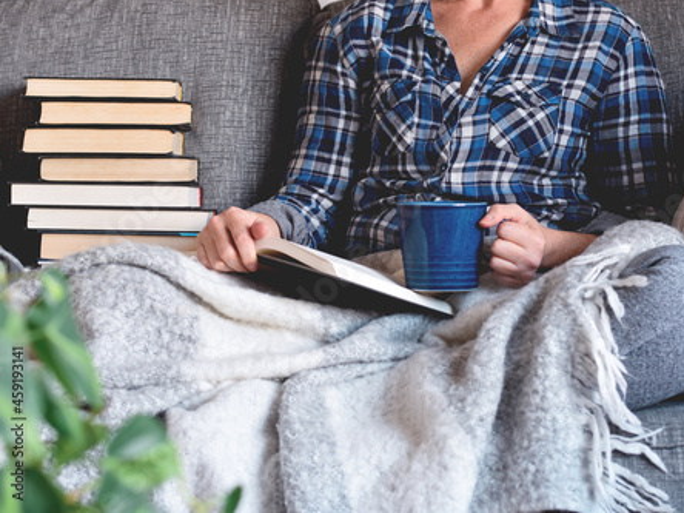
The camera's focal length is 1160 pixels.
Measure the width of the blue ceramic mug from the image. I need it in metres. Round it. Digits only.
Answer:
0.1
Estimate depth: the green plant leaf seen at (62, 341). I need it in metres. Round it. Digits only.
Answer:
0.6
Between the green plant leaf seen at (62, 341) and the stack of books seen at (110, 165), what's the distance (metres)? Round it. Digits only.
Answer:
1.1
